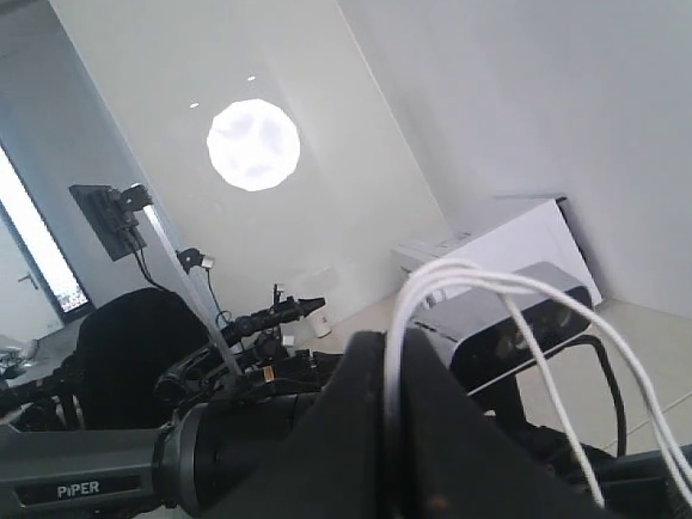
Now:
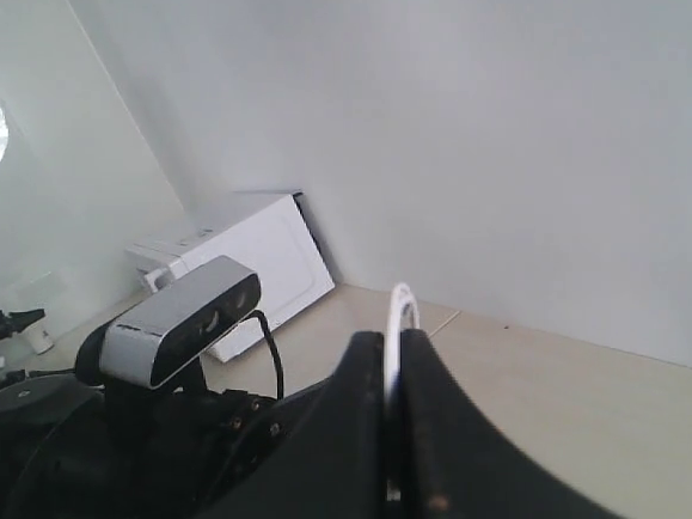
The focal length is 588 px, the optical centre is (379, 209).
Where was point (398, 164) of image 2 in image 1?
[689, 163]
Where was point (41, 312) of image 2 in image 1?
[322, 301]
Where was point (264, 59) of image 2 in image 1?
[530, 57]
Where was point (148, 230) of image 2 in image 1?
[410, 232]
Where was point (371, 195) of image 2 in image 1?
[651, 200]
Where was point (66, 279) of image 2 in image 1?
[341, 273]
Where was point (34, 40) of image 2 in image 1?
[322, 62]
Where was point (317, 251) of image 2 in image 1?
[581, 261]
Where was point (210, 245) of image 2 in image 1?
[470, 248]
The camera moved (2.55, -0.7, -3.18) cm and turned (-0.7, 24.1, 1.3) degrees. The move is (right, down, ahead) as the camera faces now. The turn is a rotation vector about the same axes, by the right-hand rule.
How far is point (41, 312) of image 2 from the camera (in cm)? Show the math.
In image 1: (322, 301)
Lens distortion: small
Corrected for the turn = (322, 301) rotated by (0.7, -24.1, -1.3) degrees = (47, 311)
Disparity in x = 47 - 41 = 6 px, too small to triangulate
Estimated depth ~ 164.7 cm
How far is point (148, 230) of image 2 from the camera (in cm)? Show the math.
In image 1: (410, 232)
Lens distortion: small
Corrected for the turn = (410, 232) rotated by (0.7, -24.1, -1.3) degrees = (153, 228)
Disparity in x = 153 - 148 = 5 px, too small to triangulate
Estimated depth ~ 222.5 cm
